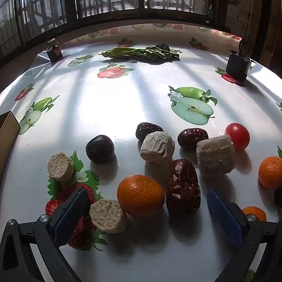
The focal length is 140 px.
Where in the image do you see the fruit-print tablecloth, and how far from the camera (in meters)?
(115, 102), 0.188 meters

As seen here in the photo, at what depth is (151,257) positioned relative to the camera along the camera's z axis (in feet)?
0.253

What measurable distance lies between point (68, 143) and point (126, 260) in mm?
132

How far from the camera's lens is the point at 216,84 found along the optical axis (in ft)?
0.738

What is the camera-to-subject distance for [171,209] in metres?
0.089

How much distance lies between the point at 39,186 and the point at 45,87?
250 mm

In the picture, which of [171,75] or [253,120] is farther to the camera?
[171,75]

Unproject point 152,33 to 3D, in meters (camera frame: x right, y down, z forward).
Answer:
(0.035, -0.405, 0.412)

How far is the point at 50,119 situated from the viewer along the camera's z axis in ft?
0.584

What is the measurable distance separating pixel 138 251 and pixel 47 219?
0.068 m

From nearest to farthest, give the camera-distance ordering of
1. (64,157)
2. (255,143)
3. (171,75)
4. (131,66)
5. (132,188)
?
(132,188) < (64,157) < (255,143) < (171,75) < (131,66)

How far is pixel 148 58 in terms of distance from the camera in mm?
300

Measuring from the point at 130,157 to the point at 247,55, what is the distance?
1.505 meters

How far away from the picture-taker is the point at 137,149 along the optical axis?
0.455 ft

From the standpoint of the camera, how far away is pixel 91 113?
6.96 inches

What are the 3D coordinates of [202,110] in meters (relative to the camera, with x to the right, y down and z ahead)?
(0.083, -0.042, 0.175)

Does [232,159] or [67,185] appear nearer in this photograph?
[232,159]

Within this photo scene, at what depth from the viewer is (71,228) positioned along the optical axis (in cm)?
7.1
